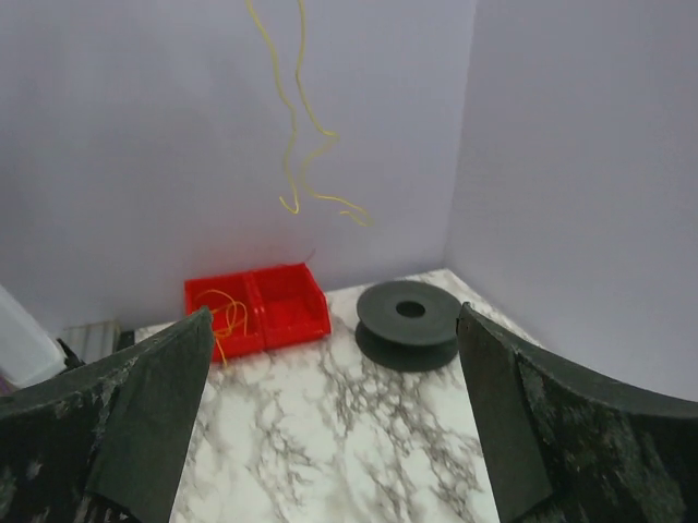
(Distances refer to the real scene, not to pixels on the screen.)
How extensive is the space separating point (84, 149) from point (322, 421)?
0.56m

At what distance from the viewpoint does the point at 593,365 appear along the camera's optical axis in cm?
71.7

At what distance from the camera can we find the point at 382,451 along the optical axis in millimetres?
599

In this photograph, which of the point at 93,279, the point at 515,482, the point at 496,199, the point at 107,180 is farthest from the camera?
the point at 496,199

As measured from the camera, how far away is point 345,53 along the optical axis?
763mm

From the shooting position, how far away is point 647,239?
59.7cm

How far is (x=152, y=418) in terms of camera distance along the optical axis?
4.06 inches

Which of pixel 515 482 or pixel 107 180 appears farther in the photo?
pixel 107 180

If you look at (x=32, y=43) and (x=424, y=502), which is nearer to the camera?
(x=424, y=502)

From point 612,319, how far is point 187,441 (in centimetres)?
71.4

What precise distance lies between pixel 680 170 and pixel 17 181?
948mm

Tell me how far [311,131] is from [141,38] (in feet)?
1.01

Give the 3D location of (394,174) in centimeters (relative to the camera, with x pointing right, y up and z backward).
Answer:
(9.1, 19.1, -91.9)

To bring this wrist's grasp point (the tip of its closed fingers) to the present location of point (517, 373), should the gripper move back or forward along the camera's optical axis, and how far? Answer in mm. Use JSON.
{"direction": "back", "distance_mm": 53}

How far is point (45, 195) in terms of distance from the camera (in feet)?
2.23

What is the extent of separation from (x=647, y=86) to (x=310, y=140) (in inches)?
20.97

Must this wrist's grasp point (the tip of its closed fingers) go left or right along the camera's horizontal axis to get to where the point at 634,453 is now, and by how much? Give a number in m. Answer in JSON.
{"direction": "right", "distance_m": 0.044}

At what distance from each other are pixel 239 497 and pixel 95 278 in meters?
0.49

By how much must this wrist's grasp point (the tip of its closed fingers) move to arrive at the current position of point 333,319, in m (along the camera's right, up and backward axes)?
(-0.032, -0.093, -0.714)

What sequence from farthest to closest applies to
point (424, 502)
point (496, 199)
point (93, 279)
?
point (496, 199) > point (93, 279) > point (424, 502)

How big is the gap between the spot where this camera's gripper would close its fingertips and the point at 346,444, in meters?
0.52

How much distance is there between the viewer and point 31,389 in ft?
0.27

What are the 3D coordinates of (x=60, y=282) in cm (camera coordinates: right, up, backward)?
(-52.0, -3.4, -75.6)

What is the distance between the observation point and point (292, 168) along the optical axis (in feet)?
2.69

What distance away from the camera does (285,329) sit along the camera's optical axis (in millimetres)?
758

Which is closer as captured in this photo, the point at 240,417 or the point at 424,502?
the point at 424,502

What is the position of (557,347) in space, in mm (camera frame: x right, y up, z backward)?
(379, -153, -784)
